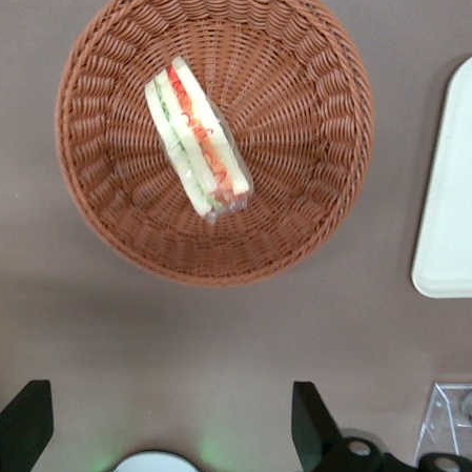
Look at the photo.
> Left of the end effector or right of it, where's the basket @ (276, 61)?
Right
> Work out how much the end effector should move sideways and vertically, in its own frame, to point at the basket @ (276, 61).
Right 8.1cm / up 19.6cm
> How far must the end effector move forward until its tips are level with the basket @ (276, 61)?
25.6cm
